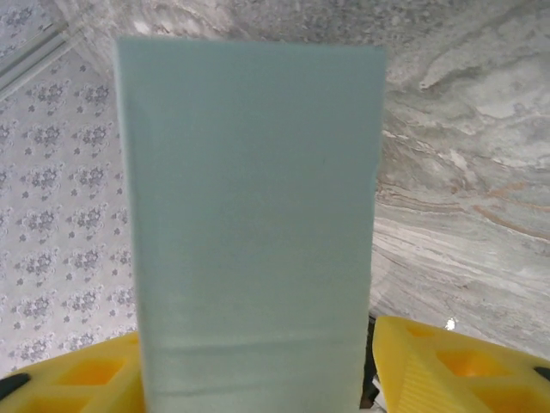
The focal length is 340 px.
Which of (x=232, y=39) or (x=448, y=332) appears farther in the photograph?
(x=232, y=39)

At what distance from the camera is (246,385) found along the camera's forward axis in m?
0.07

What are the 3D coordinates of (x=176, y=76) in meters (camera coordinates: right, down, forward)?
(-0.015, -0.020, 0.051)

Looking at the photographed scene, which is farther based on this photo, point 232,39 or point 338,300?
point 232,39

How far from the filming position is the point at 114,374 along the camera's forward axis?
0.214 ft

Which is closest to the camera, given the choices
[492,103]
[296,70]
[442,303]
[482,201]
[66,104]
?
[296,70]

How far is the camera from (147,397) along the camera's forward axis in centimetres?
6.3

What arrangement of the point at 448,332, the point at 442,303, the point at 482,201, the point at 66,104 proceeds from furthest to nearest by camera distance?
the point at 66,104
the point at 442,303
the point at 482,201
the point at 448,332

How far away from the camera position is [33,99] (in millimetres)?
667

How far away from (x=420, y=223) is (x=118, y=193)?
0.67 m

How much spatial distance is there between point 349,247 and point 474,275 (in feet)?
0.52

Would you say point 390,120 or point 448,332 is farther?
point 390,120

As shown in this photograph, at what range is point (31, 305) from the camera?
0.67m

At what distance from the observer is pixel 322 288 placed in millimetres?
64

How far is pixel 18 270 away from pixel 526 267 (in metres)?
0.81

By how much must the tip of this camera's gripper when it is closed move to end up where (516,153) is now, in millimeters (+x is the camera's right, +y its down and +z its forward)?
(76, -52, 12)

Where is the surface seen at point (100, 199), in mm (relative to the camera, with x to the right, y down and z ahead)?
(-370, -16, 702)

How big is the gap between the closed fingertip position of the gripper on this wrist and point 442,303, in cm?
20.8

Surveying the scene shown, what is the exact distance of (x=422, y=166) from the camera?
14.6 cm

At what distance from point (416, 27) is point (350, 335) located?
0.290 ft

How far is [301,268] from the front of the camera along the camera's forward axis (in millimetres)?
63

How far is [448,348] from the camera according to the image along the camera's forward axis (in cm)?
7.1

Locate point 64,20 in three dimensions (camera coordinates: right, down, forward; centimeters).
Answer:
(-31.1, -27.3, 48.7)

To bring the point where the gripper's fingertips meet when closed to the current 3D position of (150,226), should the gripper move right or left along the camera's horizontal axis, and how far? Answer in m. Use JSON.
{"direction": "left", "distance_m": 0.022}

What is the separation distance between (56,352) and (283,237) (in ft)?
2.69

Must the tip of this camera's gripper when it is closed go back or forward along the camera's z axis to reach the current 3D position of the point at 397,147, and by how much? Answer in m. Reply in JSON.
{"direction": "forward", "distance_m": 0.055}
